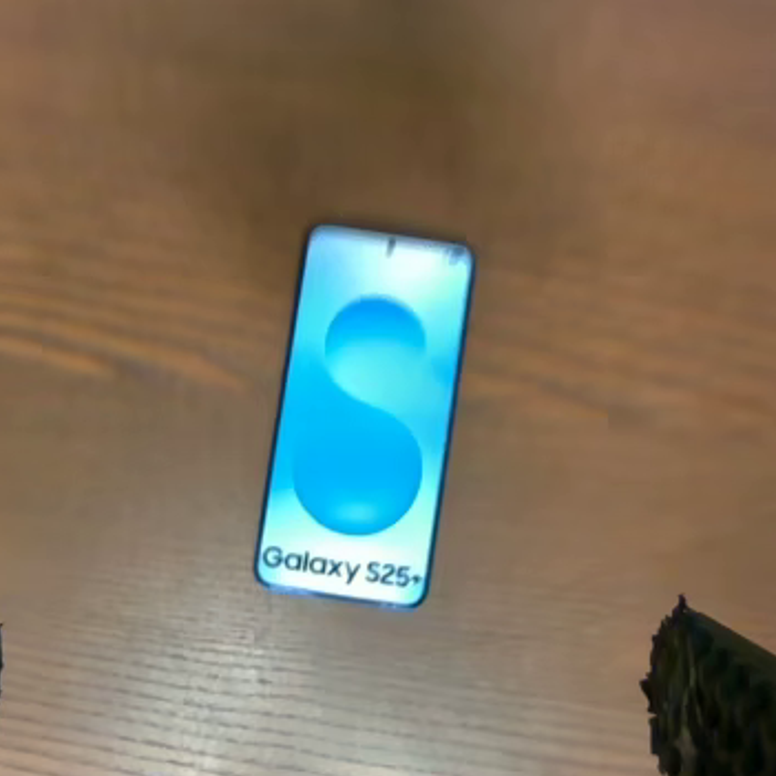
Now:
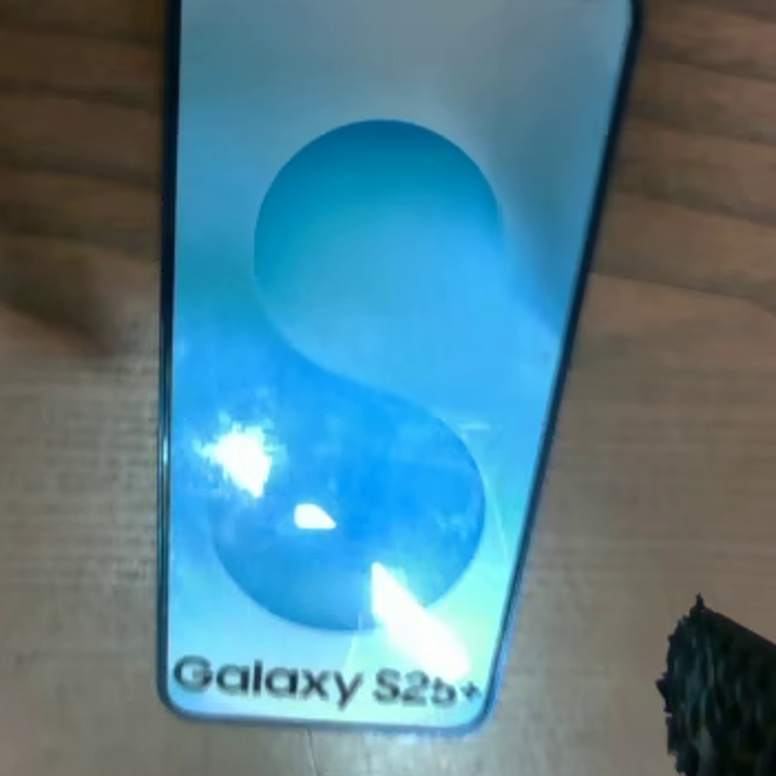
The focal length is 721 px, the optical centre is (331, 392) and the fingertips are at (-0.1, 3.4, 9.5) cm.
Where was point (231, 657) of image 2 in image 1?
[293, 548]
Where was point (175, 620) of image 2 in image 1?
[268, 523]
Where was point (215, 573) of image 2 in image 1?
[292, 498]
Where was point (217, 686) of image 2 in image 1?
[284, 566]
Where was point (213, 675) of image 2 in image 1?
[283, 559]
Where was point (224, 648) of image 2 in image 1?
[291, 543]
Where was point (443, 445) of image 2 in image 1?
[402, 435]
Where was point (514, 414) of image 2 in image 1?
[432, 422]
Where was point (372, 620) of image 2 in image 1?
[366, 529]
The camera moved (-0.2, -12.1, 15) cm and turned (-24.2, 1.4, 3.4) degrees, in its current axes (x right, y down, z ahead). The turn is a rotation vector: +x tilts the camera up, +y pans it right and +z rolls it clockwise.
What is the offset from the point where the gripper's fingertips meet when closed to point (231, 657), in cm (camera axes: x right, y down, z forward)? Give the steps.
Match in image 1: (293, 548)
Lens distortion: small
Without the rotation = (293, 548) rotated by (24.2, -1.4, -3.4) degrees = (275, 242)
Shift in y = 242 - 657 = -415 px
Pixels from centre = 242 - 392 = -150 px
Depth = (focal length * move down - pixels from centre * move ahead) / shift = (721 * (-12.1) - (-150) * 15) / (-415) = (-8724.1 - (-2250)) / (-415) = -6474.1 / (-415) = 15.6 cm
Right of the camera = (x - centre x) * depth / focal length = (231 - 331) * 15.6 / 721 = -2.2 cm
Down from the camera = (y - centre y) * depth / focal length = (657 - 392) * 15.6 / 721 = 5.7 cm
Offset = (right, down, depth) - fingertips = (-2.2, 5.7, 15.6) - (-0.1, 3.4, 9.5) = (-2.1, 2.3, 6.1) cm
Between the fingers? no
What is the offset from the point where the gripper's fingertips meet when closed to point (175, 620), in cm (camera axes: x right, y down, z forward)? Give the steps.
Match in image 1: (268, 523)
Lens distortion: small
Without the rotation = (268, 523) rotated by (24.2, -1.4, -3.4) degrees = (248, 218)
Shift in y = 218 - 620 = -402 px
Pixels from centre = 218 - 392 = -174 px
Depth = (focal length * move down - pixels from centre * move ahead) / shift = (721 * (-12.1) - (-174) * 15) / (-402) = (-8724.1 - (-2610)) / (-402) = -6114.1 / (-402) = 15.2 cm
Right of the camera = (x - centre x) * depth / focal length = (175 - 331) * 15.2 / 721 = -3.3 cm
Down from the camera = (y - centre y) * depth / focal length = (620 - 392) * 15.2 / 721 = 4.8 cm
Offset = (right, down, depth) - fingertips = (-3.3, 4.8, 15.2) - (-0.1, 3.4, 9.5) = (-3.2, 1.4, 5.7) cm
Between the fingers? no
